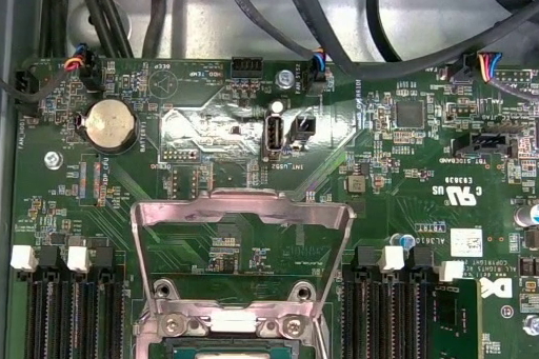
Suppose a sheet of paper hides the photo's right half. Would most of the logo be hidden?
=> yes
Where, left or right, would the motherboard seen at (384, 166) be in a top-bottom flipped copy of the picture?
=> right
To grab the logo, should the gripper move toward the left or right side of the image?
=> right
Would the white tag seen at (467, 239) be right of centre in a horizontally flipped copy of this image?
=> no
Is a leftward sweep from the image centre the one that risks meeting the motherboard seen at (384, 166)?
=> no
